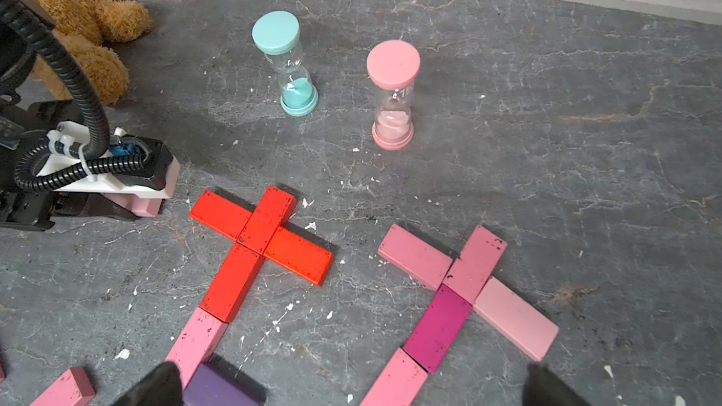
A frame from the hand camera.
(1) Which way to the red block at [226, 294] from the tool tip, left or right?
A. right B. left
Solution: B.
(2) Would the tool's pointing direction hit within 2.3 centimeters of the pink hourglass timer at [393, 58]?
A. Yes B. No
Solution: B.
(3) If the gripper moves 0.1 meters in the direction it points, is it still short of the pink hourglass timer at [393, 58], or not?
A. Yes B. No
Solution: A.
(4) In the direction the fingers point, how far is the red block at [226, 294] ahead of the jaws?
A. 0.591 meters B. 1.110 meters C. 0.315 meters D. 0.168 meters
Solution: D.
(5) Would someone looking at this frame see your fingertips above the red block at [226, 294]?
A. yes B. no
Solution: B.
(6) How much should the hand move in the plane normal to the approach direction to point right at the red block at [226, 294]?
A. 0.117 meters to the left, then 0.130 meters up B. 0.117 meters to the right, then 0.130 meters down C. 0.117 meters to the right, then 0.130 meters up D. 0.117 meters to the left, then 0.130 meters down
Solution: D.
